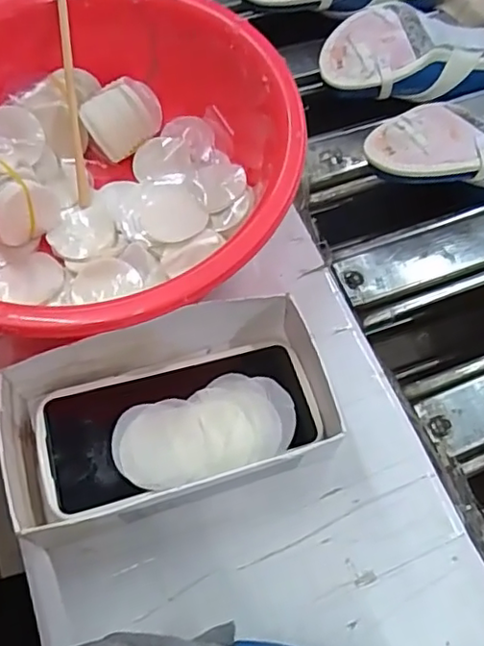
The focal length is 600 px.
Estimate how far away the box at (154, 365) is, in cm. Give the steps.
Opposite edges: (0, 463), (320, 360)
Actual size ≈ 21.0 cm
Size in pixels = sqrt((320 - 0)^2 + (463 - 360)^2) = 336 px
Depth = focal length * actual size / size in pixels = 600 * 21.0 / 336 = 37.5 cm
